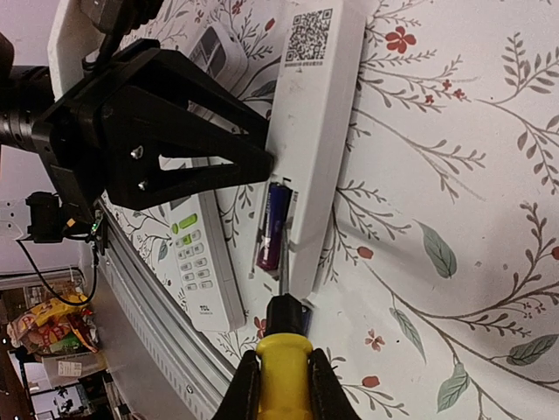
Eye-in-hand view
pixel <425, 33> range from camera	104 mm
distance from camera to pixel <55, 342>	627 mm
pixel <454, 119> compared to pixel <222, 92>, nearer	pixel <454, 119>
